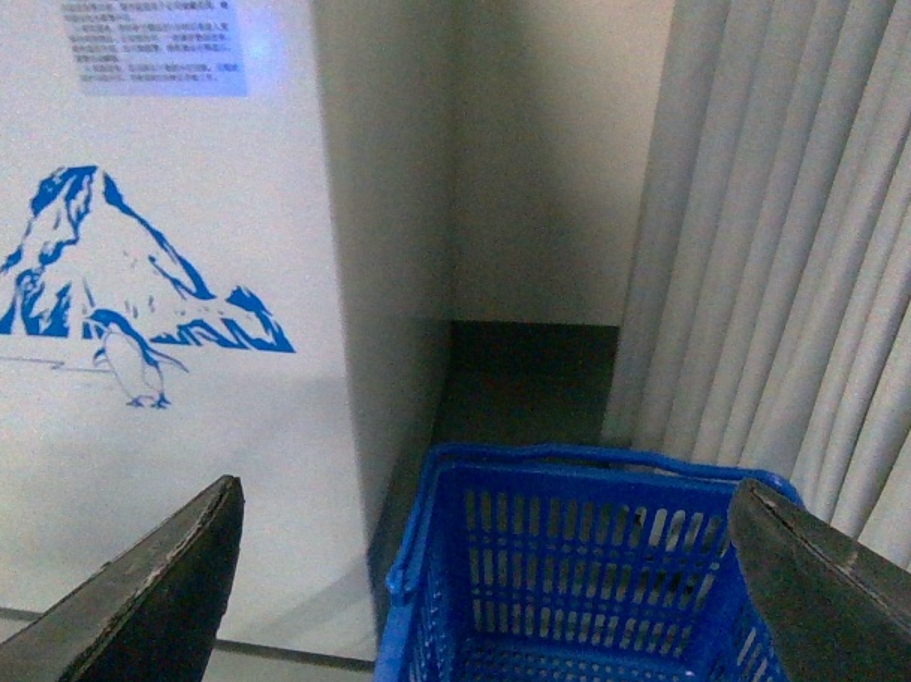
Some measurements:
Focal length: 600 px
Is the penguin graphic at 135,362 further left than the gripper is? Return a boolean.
true
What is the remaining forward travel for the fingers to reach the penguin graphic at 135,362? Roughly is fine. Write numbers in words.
two hundred eighty millimetres
